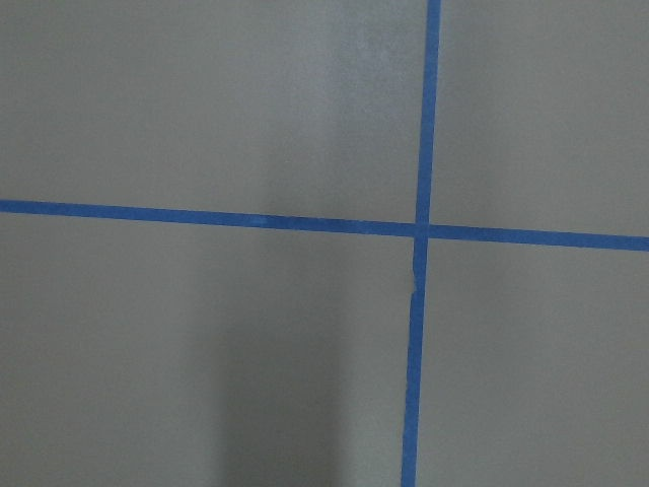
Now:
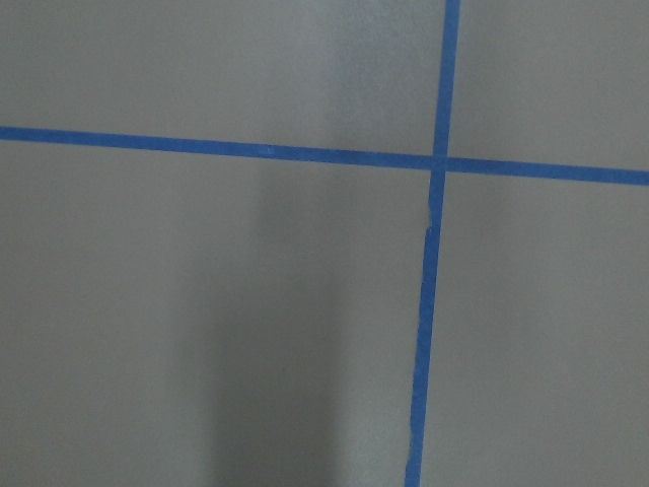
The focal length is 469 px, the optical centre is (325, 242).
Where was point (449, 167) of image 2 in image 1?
[431, 234]
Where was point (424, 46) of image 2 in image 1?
[404, 120]
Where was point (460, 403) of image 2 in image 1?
[448, 462]
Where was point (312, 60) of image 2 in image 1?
[300, 135]
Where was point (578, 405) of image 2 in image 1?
[562, 462]
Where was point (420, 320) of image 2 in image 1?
[407, 381]
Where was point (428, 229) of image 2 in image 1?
[413, 293]
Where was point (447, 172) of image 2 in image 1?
[429, 239]
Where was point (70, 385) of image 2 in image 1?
[74, 447]
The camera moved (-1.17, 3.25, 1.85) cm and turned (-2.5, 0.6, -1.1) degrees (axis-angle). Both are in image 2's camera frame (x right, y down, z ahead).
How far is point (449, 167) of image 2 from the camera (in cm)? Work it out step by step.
In image 1: (431, 234)
Lens distortion: small
With the camera's turn undone = (431, 234) rotated by (2.5, -0.6, 1.1) degrees = (426, 216)
Parallax in y = 216 − 167 = 49 px
Pixels from centre = 216 − 242 = -26 px
Depth = (focal length × move down − pixels from centre × move ahead) / parallax = (469 × 3.25 − (-26) × 1.85) / 49 = (1524.25 − (-48.1)) / 49 = 1572.35 / 49 = 32.1 cm
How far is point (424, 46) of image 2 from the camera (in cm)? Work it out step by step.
In image 1: (404, 120)
Lens distortion: small
With the camera's turn undone = (404, 120) rotated by (2.5, -0.6, 1.1) degrees = (402, 100)
Parallax in y = 100 − 46 = 54 px
Pixels from centre = 100 − 242 = -142 px
Depth = (focal length × move down − pixels from centre × move ahead) / parallax = (469 × 3.25 − (-142) × 1.85) / 54 = (1524.25 − (-262.7)) / 54 = 1786.95 / 54 = 33.1 cm
